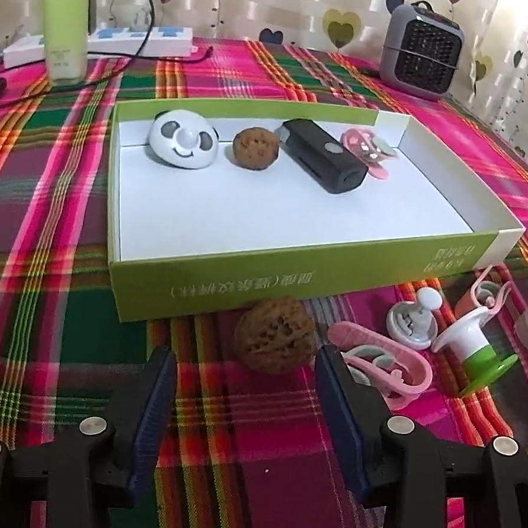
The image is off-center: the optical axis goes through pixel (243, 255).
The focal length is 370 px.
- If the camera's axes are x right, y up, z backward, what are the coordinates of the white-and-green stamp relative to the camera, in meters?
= 0.101, -0.039, -0.135
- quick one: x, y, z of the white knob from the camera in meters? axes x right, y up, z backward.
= 0.075, -0.027, -0.148
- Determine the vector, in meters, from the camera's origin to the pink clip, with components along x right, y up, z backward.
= 0.091, 0.087, -0.252
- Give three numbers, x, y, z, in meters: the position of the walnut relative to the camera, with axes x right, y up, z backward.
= 0.007, 0.072, -0.219
